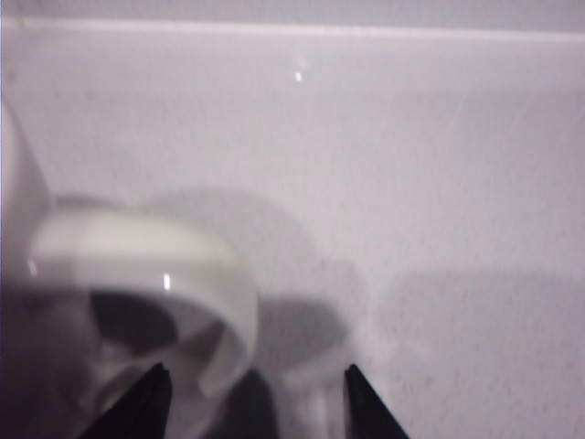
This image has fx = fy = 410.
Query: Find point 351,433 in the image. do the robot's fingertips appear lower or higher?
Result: higher
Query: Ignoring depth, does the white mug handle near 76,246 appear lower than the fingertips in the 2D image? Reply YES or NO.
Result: NO
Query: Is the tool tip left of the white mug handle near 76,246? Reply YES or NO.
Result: NO
